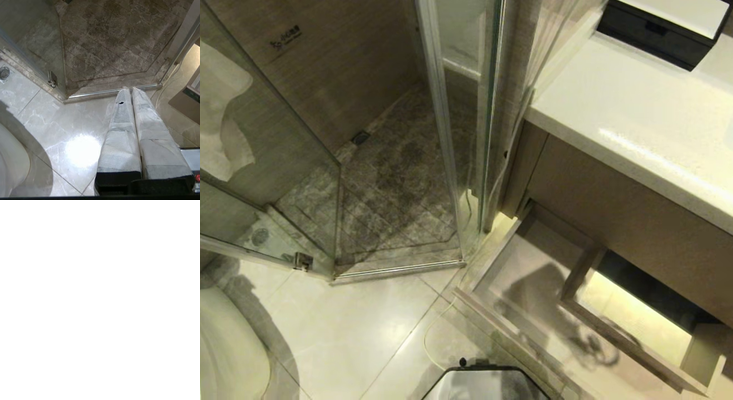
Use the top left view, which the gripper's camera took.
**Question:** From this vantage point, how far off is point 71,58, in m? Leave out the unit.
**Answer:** 1.198

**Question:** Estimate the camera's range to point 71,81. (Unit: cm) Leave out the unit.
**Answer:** 115.6

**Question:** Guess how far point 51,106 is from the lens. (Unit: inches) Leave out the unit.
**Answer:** 44.9

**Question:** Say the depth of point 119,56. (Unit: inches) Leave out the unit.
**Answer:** 46.0

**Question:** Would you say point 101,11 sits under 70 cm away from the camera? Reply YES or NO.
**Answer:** NO

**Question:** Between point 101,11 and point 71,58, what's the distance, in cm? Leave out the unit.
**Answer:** 40.9

